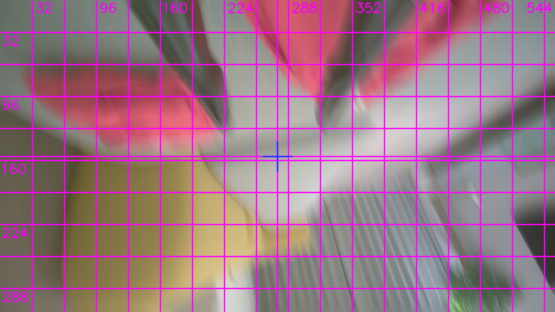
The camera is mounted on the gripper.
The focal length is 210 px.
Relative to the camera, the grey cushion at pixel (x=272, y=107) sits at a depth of 36cm.
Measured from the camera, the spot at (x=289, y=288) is 323cm away.
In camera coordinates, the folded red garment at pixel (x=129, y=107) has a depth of 21cm.
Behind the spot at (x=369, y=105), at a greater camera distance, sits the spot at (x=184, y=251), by 8cm.
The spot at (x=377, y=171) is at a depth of 278cm.
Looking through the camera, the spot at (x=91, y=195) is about 52cm away.
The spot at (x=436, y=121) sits 162cm from the camera.
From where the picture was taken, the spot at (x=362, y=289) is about 319cm away.
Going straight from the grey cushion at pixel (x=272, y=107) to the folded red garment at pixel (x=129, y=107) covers 20cm.
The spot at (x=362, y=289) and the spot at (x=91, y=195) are 386cm apart.
